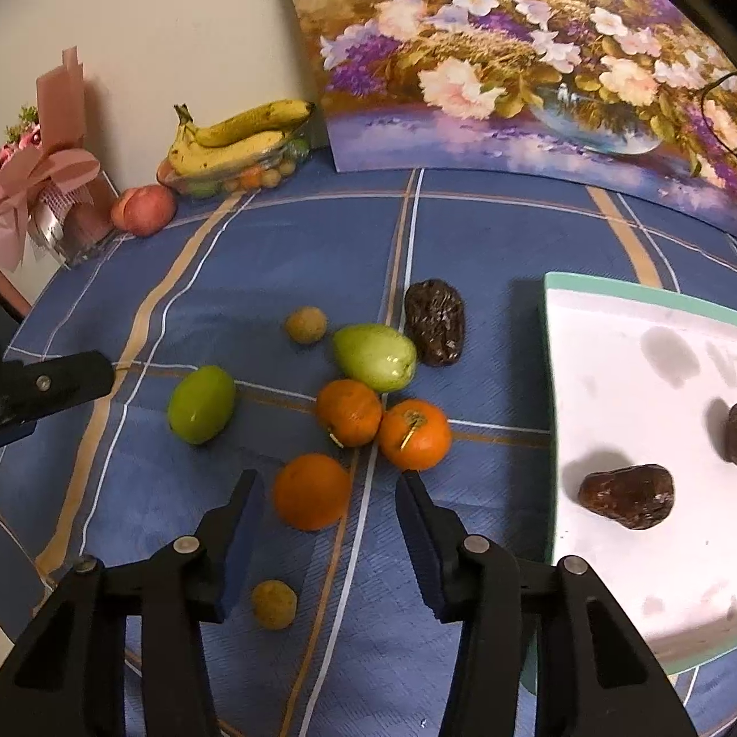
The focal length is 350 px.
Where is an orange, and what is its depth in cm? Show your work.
Pixel: (310, 492)
Edge pixels: (293, 526), (328, 457)
Apparent span = sqrt((328 - 293)^2 + (526 - 457)^2) = 77 px
Real span: about 3.7 cm
Depth = focal length * real span / apparent span = 350 * 3.7 / 77 = 16.8 cm
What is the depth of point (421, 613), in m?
0.137
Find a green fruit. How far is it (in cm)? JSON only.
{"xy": [200, 407], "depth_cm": 19.5}
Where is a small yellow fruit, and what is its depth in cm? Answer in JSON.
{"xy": [272, 597], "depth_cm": 14.3}
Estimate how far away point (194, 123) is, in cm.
37.7
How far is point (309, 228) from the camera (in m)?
0.296
